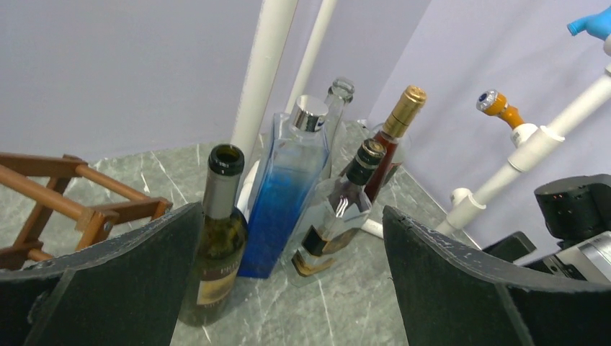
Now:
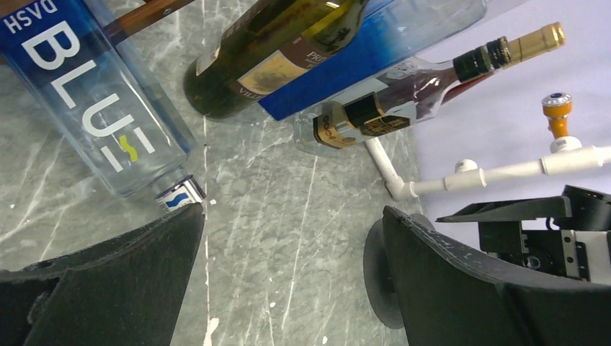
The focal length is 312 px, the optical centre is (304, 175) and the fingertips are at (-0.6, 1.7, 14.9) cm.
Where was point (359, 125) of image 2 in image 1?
[320, 253]
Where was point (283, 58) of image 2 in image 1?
[209, 282]
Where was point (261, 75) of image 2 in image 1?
[207, 294]
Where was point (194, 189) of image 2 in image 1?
out of view
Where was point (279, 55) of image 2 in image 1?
[204, 282]
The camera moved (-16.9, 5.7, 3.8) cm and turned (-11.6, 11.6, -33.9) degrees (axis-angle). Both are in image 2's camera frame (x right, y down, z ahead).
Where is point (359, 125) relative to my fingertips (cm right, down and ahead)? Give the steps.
In image 1: (320, 253)
Lens distortion: small
With the camera's turn undone = (320, 253) rotated by (11.6, -11.6, 33.9) degrees = (232, 170)
Parallax in x = 232 - 359 = -127 px
Pixels from centre = 232 - 304 = -72 px
Depth = (focal length * move right - pixels from centre * move ahead) / parallax = (312 * (-16.9) - (-72) * 3.8) / (-127) = (-5272.8 - (-273.6)) / (-127) = -4999.2 / (-127) = 39.4 cm
Right of the camera = (x - centre x) * depth / focal length = (359 - 304) * 39.4 / 312 = 6.9 cm
Down from the camera = (y - centre y) * depth / focal length = (125 - 175) * 39.4 / 312 = -6.3 cm
From the fingertips = (right, down, depth) - fingertips = (6.9, -6.3, 39.4) - (-0.6, 1.7, 14.9) = (7.5, -8.0, 24.5) cm
Between the fingers? no
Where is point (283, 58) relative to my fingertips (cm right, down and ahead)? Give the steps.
In image 1: (209, 282)
Lens distortion: small
With the camera's turn undone = (209, 282) rotated by (11.6, -11.6, 33.9) degrees = (112, 132)
Parallax in x = 112 - 283 = -171 px
Pixels from centre = 112 - 304 = -192 px
Depth = (focal length * move right - pixels from centre * move ahead) / parallax = (312 * (-16.9) - (-192) * 3.8) / (-171) = (-5272.8 - (-729.6)) / (-171) = -4543.2 / (-171) = 26.6 cm
Right of the camera = (x - centre x) * depth / focal length = (283 - 304) * 26.6 / 312 = -1.8 cm
Down from the camera = (y - centre y) * depth / focal length = (58 - 175) * 26.6 / 312 = -10.0 cm
From the fingertips = (right, down, depth) - fingertips = (-1.8, -10.0, 26.6) - (-0.6, 1.7, 14.9) = (-1.2, -11.7, 11.7) cm
Between the fingers? no
